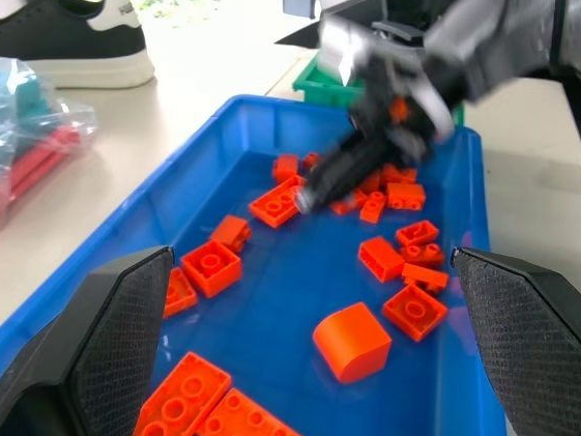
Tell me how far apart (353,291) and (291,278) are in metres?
0.044

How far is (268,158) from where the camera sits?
1.340ft

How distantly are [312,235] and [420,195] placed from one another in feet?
0.328

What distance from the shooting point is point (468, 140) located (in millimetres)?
345

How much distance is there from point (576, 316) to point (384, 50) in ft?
0.773

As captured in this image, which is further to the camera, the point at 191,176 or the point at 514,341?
the point at 191,176

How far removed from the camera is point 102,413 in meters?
0.062

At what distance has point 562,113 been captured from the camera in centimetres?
53.9

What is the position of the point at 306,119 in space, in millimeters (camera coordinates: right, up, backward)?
(14, 92, -388)

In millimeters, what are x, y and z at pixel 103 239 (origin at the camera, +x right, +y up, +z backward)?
(-111, -13, -238)

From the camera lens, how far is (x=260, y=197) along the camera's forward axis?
340 millimetres

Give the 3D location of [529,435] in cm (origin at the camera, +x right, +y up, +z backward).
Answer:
(4.3, -3.9, -7.4)

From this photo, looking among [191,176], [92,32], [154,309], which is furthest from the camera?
[92,32]

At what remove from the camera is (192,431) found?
0.197 metres

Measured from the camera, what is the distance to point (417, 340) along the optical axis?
0.803ft

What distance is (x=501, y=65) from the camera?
10.90 inches

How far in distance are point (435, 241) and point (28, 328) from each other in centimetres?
27.1

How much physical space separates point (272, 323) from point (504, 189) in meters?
0.269

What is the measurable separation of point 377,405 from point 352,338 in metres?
0.040

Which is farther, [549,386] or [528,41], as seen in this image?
[528,41]

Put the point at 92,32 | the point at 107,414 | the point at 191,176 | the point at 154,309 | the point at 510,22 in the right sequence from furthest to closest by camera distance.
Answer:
the point at 92,32 → the point at 191,176 → the point at 510,22 → the point at 154,309 → the point at 107,414

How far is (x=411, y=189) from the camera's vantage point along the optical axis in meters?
0.351
